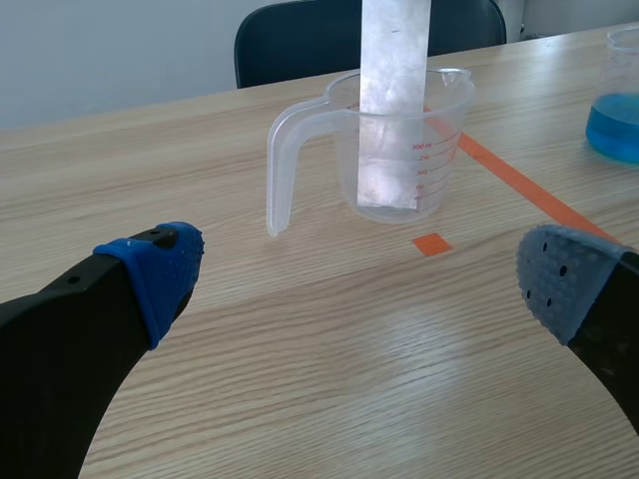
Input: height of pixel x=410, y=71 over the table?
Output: 96 mm.
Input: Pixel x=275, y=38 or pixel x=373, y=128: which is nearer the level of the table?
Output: Pixel x=275, y=38.
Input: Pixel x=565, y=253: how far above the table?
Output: 111 mm.
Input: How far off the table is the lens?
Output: 172 mm.
